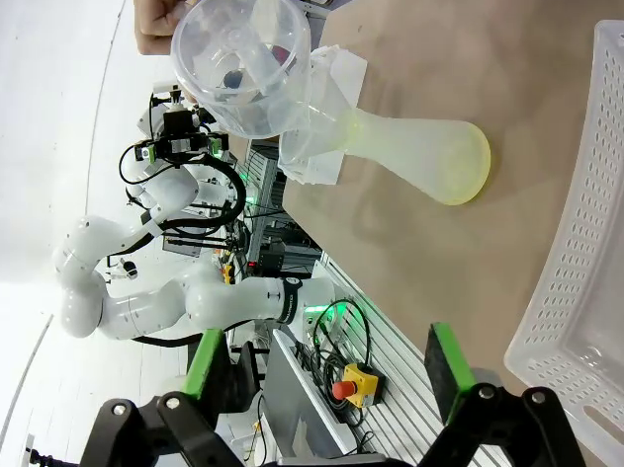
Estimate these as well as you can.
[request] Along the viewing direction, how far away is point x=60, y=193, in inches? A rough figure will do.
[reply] The camera is separated from point x=60, y=193 by 157 inches.
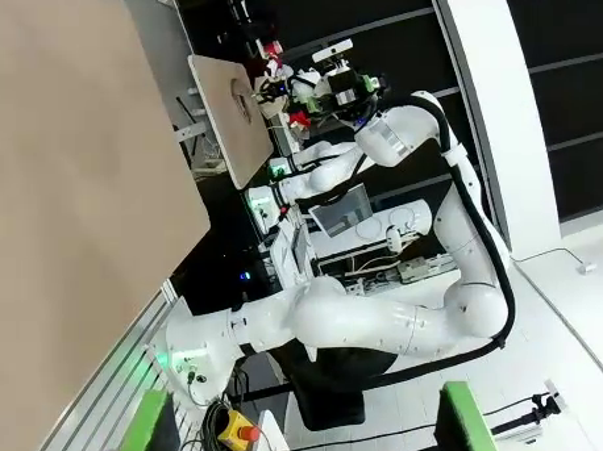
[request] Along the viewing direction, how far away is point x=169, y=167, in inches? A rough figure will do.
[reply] The camera is separated from point x=169, y=167 by 38 inches.
